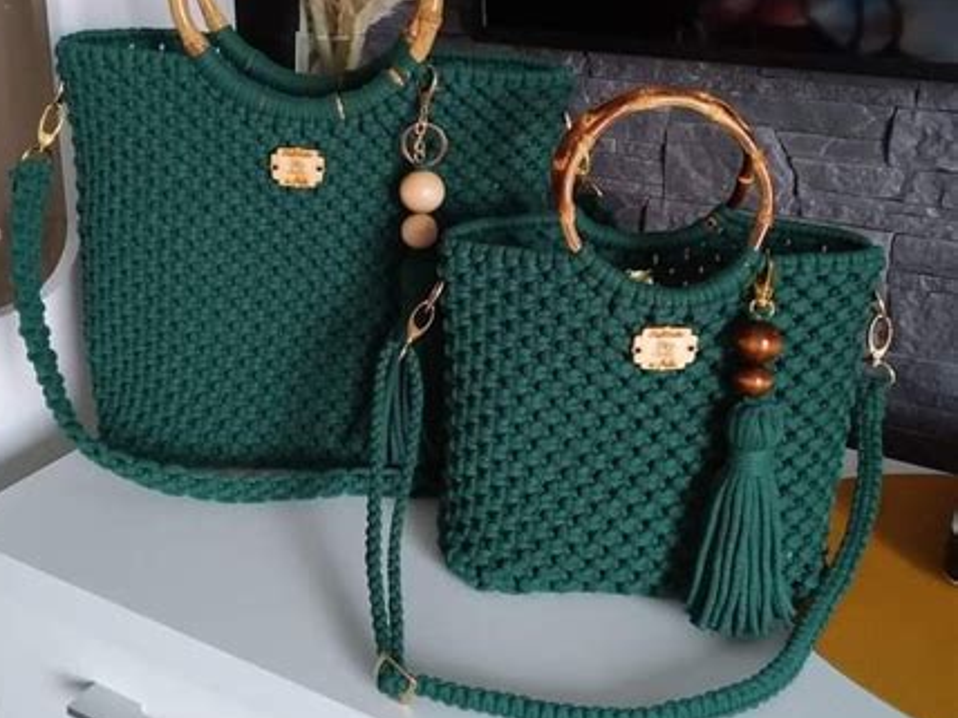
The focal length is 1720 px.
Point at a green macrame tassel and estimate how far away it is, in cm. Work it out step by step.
Location: (744, 533)
Edge pixels: (735, 636), (755, 399)
Size in pixels = √((755 - 735)² + (636 - 399)²) = 238 px
Real size ≈ 12.8 cm
Depth = focal length · real size / size in pixels = 1720 · 12.8 / 238 = 92.5 cm
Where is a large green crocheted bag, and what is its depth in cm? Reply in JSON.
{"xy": [258, 224], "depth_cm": 104.0}
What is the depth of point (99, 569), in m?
0.989
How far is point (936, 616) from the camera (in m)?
0.956
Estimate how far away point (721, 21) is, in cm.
111.2
